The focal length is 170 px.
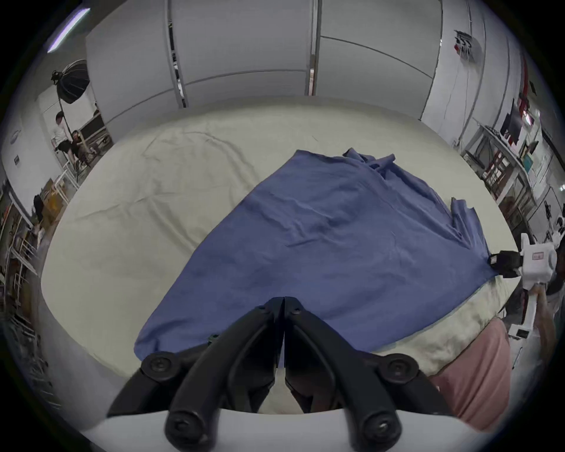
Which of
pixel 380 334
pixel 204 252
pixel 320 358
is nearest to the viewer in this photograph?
pixel 320 358

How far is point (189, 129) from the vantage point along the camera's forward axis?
47.8 cm

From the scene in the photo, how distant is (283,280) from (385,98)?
168.3 centimetres

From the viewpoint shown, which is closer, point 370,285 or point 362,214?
point 370,285

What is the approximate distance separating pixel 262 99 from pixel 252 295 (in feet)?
2.850

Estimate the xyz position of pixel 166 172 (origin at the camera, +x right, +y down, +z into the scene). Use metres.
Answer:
(-0.287, -0.135, 0.334)

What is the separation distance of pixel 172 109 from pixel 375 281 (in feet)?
5.474

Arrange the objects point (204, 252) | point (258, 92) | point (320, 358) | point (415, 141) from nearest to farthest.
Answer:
point (320, 358) → point (204, 252) → point (415, 141) → point (258, 92)

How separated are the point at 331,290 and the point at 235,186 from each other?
0.785ft

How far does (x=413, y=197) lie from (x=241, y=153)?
406mm

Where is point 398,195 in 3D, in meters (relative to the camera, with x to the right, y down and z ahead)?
(0.242, -0.065, 0.292)

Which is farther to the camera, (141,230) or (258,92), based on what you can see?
(258,92)

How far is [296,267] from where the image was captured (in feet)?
0.710

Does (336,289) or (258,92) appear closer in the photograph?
(336,289)

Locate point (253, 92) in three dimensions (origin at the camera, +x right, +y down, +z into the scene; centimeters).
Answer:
(-22.3, -102.6, 99.9)

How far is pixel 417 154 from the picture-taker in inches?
16.08

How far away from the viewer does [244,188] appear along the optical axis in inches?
11.60

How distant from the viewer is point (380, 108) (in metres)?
0.733

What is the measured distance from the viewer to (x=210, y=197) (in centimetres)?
28.4

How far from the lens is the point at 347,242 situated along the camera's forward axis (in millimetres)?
237

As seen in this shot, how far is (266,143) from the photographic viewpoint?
1.265 ft

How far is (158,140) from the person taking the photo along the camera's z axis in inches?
17.95

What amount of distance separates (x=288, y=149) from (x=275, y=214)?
7.75 inches
